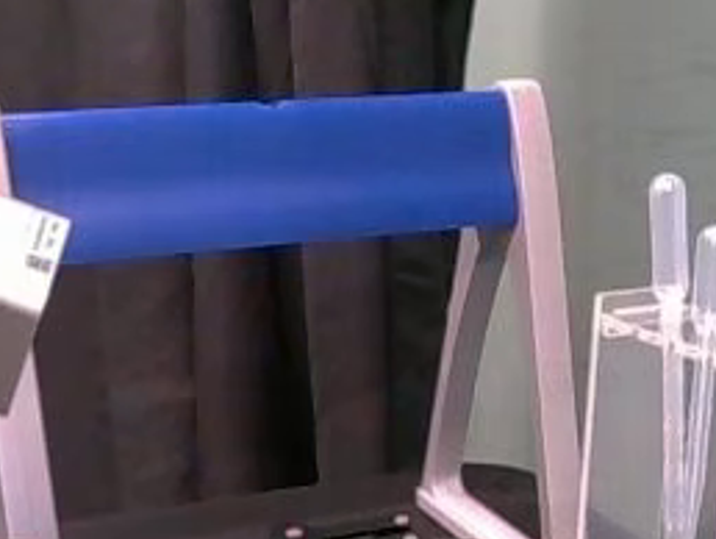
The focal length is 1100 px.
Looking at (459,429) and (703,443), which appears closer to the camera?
(703,443)

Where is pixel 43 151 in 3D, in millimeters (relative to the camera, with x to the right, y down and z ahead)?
(-144, -53, 501)

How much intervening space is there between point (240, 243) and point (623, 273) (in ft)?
2.399

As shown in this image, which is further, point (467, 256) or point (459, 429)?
point (459, 429)

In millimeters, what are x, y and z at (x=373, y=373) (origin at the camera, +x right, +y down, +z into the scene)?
(12, 88, 921)

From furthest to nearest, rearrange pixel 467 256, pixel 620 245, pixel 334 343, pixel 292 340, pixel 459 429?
pixel 620 245 > pixel 292 340 > pixel 334 343 > pixel 459 429 > pixel 467 256

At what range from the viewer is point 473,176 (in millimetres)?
593

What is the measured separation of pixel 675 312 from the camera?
480mm

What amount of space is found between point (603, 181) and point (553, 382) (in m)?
0.654

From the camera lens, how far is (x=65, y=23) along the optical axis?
113.9cm

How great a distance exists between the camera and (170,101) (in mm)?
1078

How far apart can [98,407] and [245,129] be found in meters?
0.687

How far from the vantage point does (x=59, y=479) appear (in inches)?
46.01

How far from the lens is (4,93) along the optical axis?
1.186 metres

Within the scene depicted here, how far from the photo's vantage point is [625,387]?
0.507m

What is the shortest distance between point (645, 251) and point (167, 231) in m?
0.731

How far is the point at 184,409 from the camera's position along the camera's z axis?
1.118m

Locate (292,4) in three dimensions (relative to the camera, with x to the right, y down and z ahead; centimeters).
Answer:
(-5.3, -20.6, 89.9)

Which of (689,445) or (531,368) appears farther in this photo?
(531,368)

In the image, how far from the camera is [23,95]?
1.174m

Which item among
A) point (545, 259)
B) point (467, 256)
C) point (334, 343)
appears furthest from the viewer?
point (334, 343)

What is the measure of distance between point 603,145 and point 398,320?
0.402m

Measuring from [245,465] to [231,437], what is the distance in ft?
0.105
